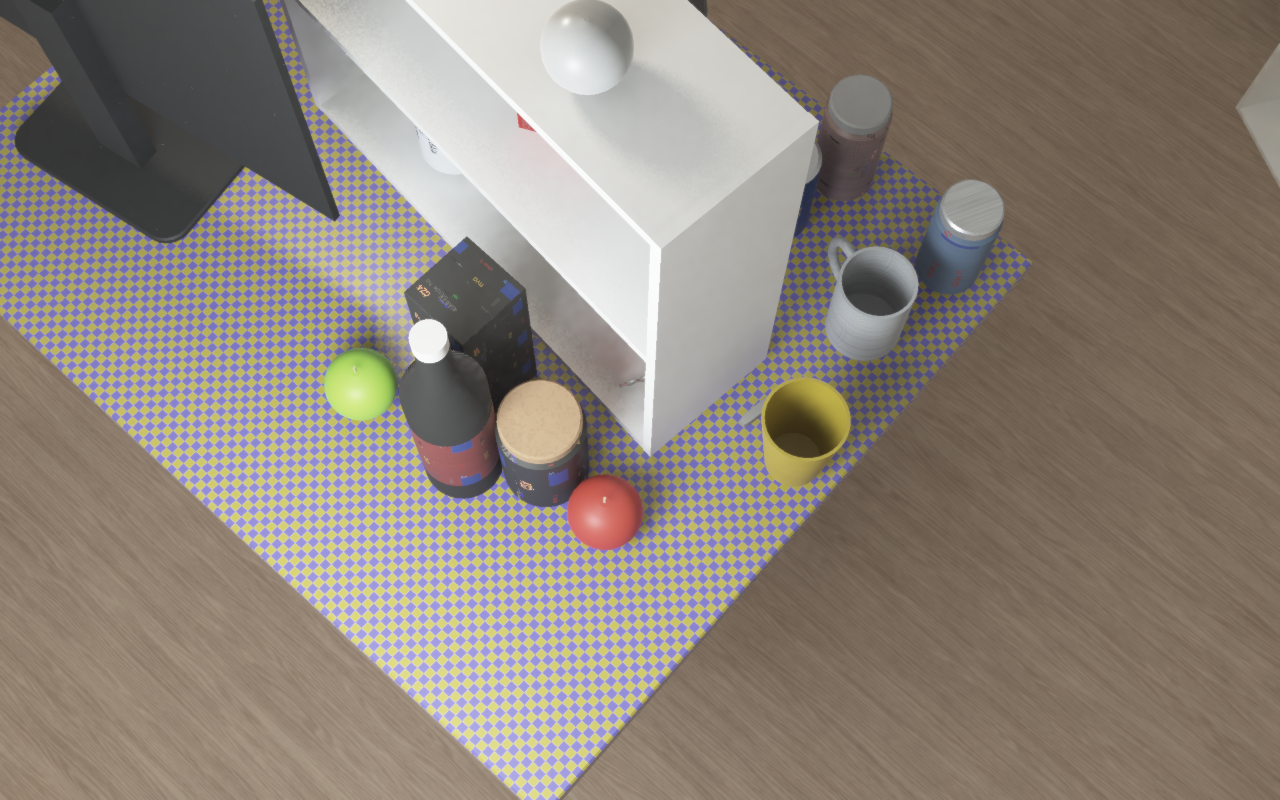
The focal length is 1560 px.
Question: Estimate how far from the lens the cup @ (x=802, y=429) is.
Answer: 4.9 feet

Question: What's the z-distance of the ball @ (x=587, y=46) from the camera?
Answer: 3.5 feet

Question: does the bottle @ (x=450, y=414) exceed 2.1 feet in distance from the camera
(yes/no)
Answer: yes

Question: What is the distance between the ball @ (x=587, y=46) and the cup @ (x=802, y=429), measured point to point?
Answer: 1.8 feet

